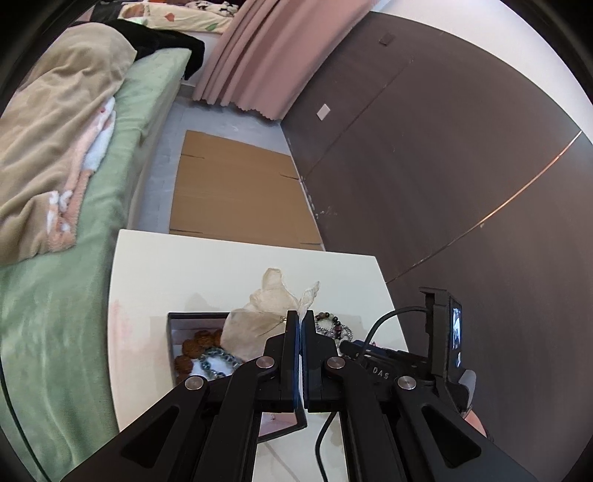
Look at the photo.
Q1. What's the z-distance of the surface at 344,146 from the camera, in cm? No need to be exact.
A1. ~101 cm

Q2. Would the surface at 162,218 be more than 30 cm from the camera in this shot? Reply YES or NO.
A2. YES

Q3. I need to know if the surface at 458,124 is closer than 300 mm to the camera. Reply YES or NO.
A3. NO

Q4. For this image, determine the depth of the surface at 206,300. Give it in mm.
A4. ~234 mm

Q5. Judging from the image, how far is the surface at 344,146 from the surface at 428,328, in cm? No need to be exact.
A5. ~104 cm

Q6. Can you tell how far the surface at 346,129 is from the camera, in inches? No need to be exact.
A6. ~39 in

